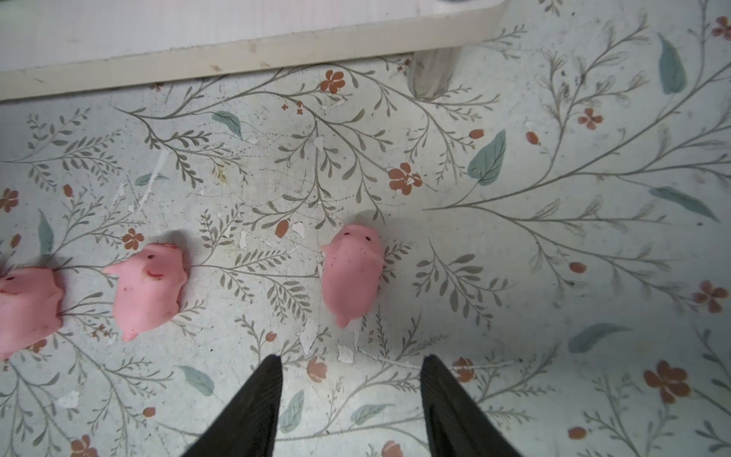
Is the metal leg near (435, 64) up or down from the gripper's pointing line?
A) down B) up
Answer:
B
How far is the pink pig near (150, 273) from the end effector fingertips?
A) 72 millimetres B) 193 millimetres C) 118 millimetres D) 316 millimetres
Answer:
C
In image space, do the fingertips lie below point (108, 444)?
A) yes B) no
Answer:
B
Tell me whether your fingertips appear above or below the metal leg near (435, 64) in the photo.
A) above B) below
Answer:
B
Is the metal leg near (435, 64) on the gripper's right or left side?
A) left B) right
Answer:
B
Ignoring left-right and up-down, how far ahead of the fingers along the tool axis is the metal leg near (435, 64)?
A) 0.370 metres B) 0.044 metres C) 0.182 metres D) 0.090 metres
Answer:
D
